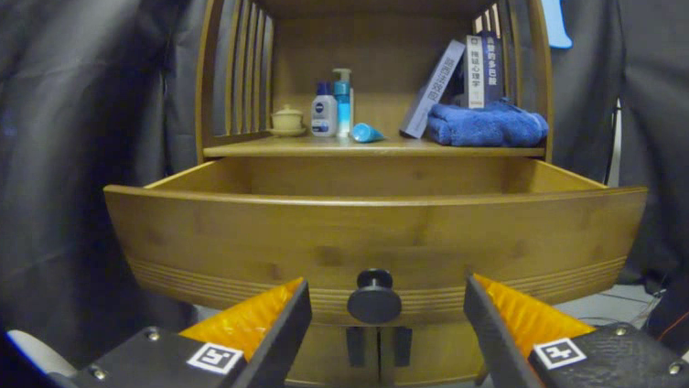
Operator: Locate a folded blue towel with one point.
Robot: (486,124)
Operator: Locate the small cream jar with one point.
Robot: (287,120)
